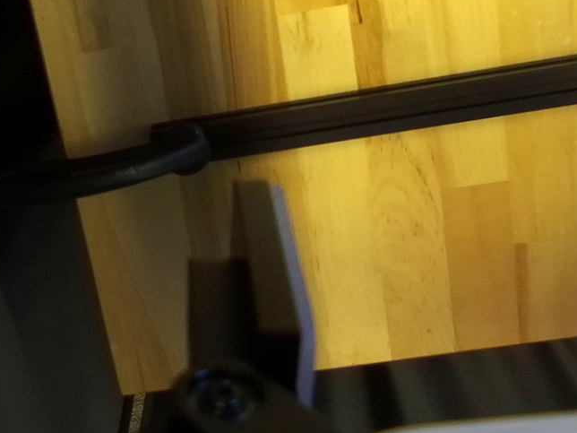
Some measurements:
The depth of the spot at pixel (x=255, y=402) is 10.3 centimetres.
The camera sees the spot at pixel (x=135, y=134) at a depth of 49.1 centimetres.
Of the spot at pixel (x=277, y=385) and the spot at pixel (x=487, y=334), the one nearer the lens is the spot at pixel (x=277, y=385).
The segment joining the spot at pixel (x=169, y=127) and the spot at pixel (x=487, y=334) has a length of 20.8 centimetres.
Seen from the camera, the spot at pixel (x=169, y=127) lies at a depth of 48.5 centimetres.
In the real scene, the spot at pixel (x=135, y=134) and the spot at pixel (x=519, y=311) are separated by 22.7 centimetres, point to point.
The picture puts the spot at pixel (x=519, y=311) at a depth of 53.7 centimetres.
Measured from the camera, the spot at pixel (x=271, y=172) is 50.1 centimetres away.
